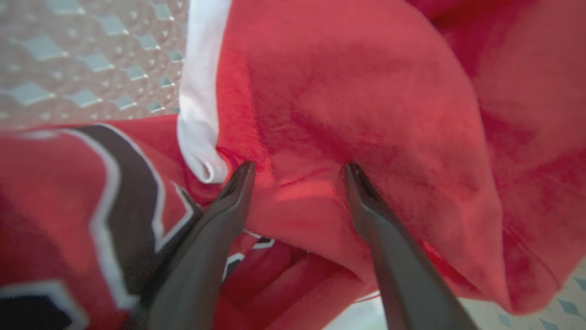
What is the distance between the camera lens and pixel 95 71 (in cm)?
7.5

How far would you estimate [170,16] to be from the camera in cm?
9.0

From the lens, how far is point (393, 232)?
0.234 ft

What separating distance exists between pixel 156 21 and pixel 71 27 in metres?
0.029

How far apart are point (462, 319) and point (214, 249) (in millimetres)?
67

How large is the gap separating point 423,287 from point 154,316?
68mm

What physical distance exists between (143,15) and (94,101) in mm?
37

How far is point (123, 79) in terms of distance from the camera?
0.281ft

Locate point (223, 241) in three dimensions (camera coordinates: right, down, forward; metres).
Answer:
(-0.023, 0.027, 0.074)

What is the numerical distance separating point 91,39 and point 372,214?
11.0 cm

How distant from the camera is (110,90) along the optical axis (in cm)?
8.3

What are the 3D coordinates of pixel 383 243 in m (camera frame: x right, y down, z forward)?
(0.028, 0.027, 0.070)

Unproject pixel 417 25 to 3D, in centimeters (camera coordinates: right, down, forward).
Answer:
(4.5, -4.8, 8.0)

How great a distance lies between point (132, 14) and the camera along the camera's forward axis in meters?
0.076

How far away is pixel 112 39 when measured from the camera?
7.4 cm

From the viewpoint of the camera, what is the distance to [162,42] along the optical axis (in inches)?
3.65

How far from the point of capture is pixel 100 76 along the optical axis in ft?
0.253
